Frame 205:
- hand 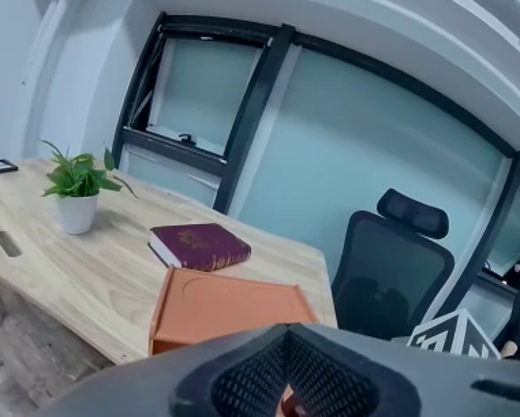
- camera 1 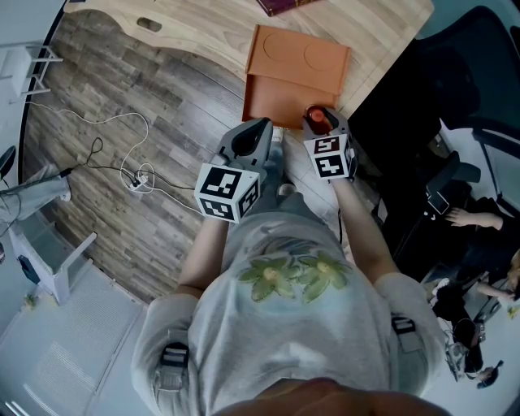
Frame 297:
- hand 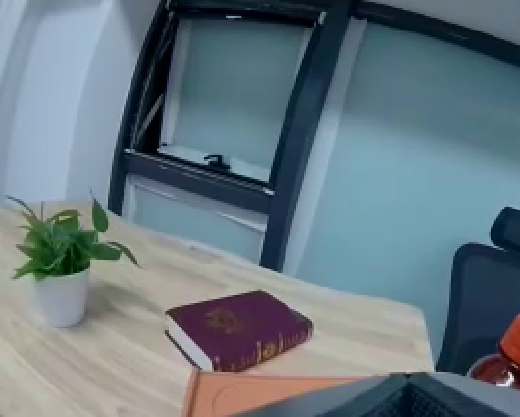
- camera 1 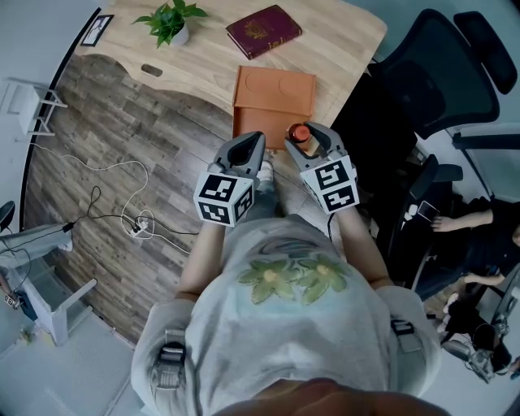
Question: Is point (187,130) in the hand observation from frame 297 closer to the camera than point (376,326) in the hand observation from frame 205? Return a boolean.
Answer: False

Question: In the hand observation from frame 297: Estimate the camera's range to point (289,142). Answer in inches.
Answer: 46.3 inches

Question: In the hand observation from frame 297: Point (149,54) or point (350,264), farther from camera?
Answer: Point (149,54)

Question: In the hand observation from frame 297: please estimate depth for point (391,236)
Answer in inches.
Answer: 43.5 inches

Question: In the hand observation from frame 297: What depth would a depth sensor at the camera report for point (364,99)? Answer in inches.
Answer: 44.7 inches

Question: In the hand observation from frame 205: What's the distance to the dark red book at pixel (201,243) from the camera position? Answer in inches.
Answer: 19.7 inches

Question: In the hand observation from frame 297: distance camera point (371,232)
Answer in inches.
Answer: 45.0 inches

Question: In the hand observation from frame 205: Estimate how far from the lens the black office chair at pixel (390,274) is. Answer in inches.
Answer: 30.0 inches

